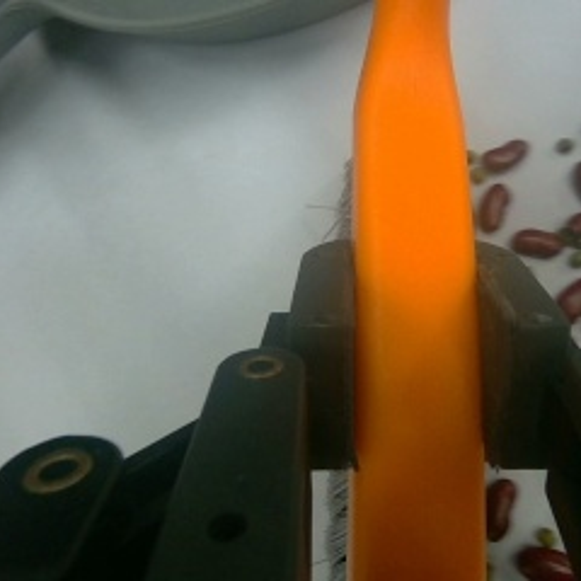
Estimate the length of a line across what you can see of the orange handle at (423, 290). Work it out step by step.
Real size: about 2.0 cm
Edges: (357, 290), (475, 290)
Apparent size = 475 - 357 = 118 px
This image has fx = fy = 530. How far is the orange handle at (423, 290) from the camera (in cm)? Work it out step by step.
Depth = focal length * real size / apparent size = 530 * 2.0 / 118 = 9.0 cm
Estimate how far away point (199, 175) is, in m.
0.182
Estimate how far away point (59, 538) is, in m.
0.050
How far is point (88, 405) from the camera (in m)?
0.165
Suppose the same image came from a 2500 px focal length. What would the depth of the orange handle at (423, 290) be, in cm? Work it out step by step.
Depth = focal length * real size / apparent size = 2500 * 2.0 / 118 = 42.4 cm
